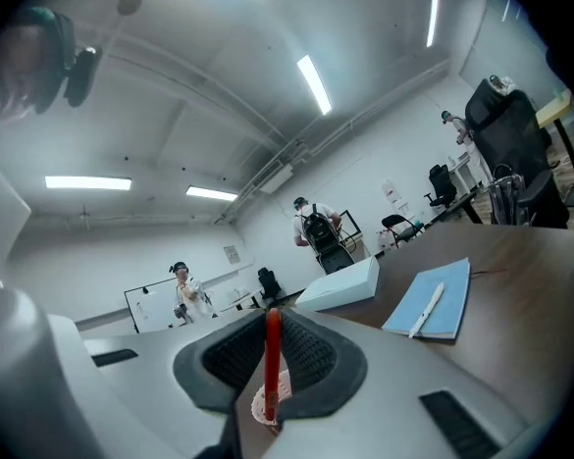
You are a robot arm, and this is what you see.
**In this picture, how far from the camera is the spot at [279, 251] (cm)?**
The camera is 439.6 cm from the spot at [279, 251].

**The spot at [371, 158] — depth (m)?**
Approximately 3.141 m.

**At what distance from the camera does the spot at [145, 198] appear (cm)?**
231.7 cm from the camera.

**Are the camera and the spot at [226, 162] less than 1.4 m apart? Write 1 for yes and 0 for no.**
0

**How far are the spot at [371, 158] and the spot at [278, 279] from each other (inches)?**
Roughly 163.8 in.

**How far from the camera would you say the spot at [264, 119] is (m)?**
That's 2.480 m.

